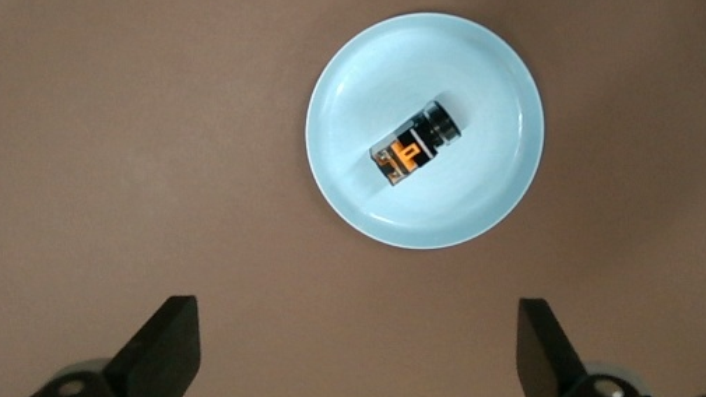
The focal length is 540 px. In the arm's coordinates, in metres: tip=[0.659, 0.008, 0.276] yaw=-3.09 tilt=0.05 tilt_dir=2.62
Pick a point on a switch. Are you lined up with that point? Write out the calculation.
Switch: pixel (415, 148)
Spot straight below the gripper: (366, 162)
Gap right in the picture ≈ 0.037 m
Gap up in the picture ≈ 0.015 m
Picture right, in the arm's axes = (cos(yaw), sin(yaw)) = (cos(-3.09), sin(-3.09)) = (-0.999, -0.052)
Picture up, in the arm's axes = (-sin(yaw), cos(yaw)) = (0.052, -0.999)
Move = gap right · picture right + gap up · picture up = 0.037 · (-0.999, -0.052) + 0.015 · (0.052, -0.999) = (-0.036, -0.017) m
Target = tip + move = (0.659, 0.008) + (-0.036, -0.017) = (0.623, -0.009) m
Length of the move = √((-0.036)² + (-0.017)²) = 0.040 m
Lined up (within 0.02 m)? 0.040 ≥ 0.02, so no
